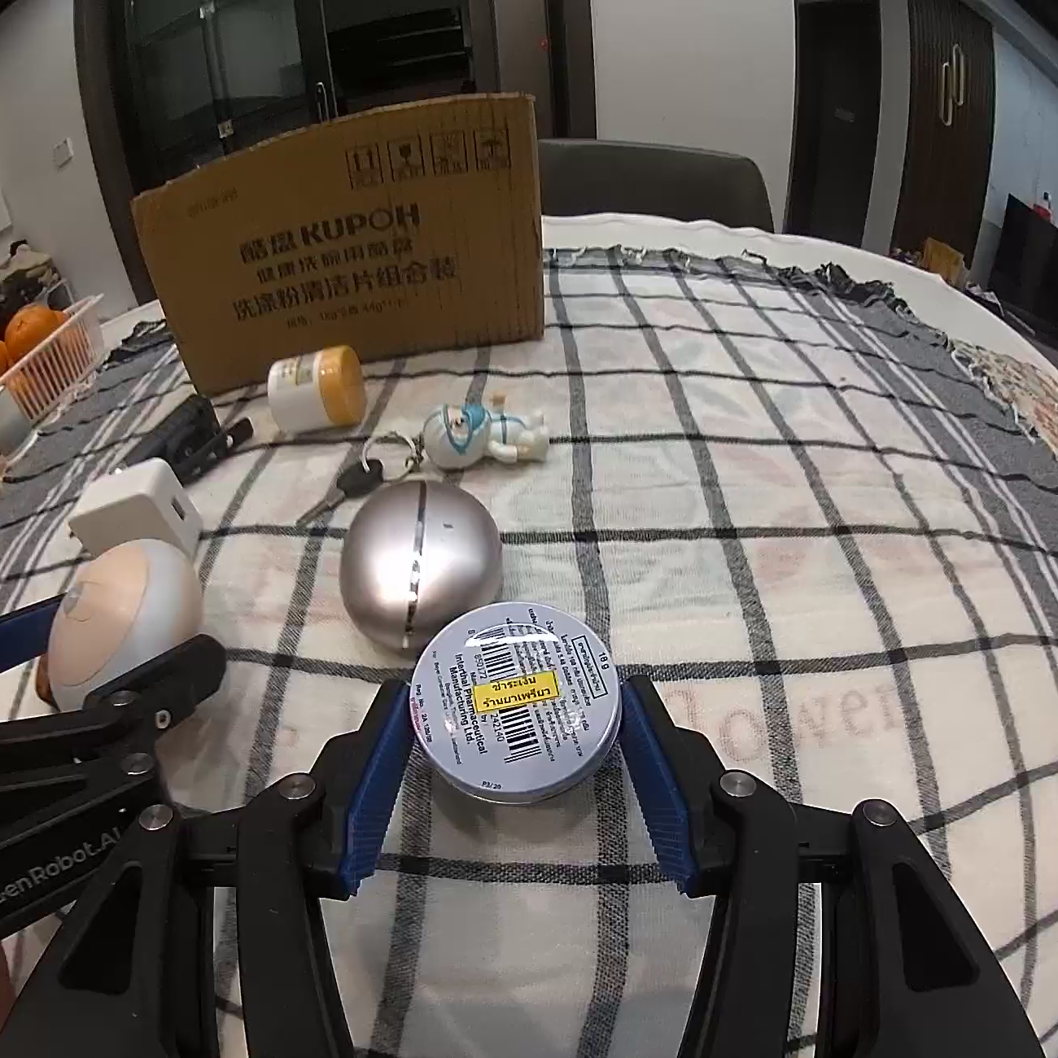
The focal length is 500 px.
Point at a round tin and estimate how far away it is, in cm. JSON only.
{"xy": [517, 688], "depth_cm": 11.1}
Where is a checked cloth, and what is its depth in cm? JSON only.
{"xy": [797, 523], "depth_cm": 17.8}
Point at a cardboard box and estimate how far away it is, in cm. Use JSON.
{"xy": [386, 233], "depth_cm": 21.3}
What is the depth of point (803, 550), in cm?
17.0
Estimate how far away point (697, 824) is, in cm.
6.8
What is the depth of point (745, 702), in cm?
13.5
